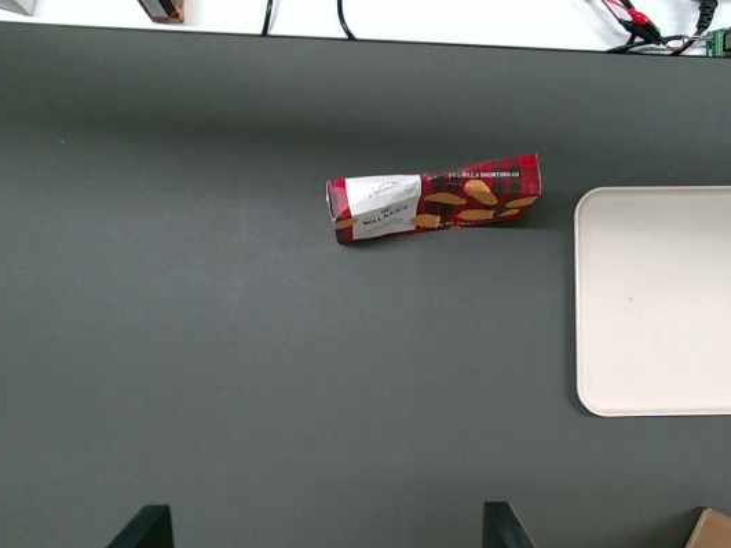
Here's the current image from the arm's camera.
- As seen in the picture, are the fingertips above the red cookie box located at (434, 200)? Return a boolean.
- false
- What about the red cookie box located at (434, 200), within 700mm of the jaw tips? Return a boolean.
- true
